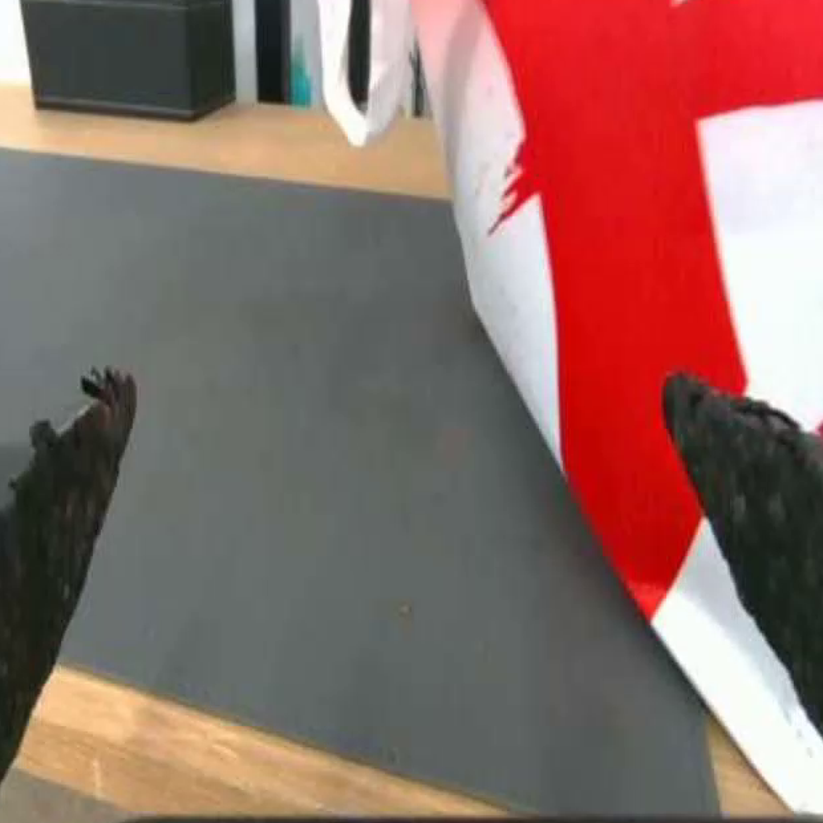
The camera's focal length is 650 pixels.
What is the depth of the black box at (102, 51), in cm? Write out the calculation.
Real size ~ 22.8 cm
Edge pixels: (28, 50), (232, 55)
Size in pixels = sqrt((232 - 28)**2 + (55 - 50)**2) = 204 px
Distance from the camera = focal length * real size / size in pixels = 650 * 22.8 / 204 = 72.6 cm
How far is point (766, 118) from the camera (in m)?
0.138
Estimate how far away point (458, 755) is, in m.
0.184
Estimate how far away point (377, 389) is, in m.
0.323
